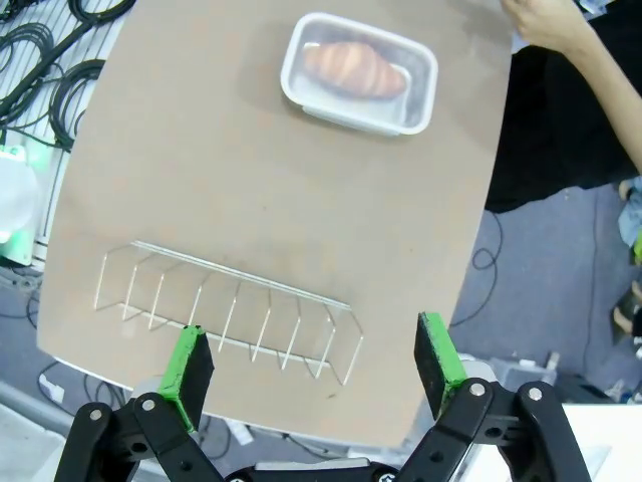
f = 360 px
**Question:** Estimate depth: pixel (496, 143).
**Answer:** Somewhere near 0.509 metres.

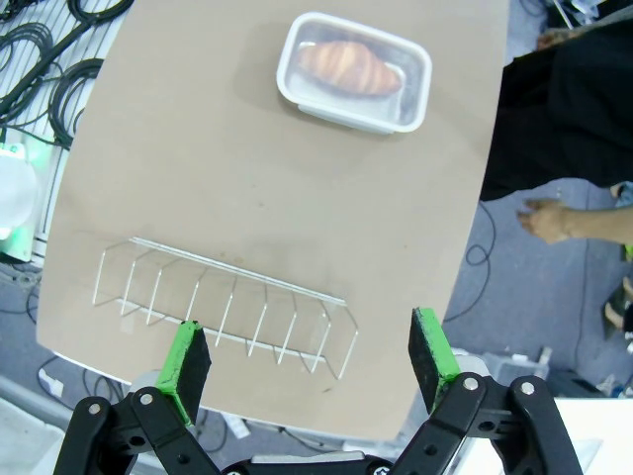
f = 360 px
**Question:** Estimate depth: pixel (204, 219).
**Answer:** Somewhere near 0.458 metres.

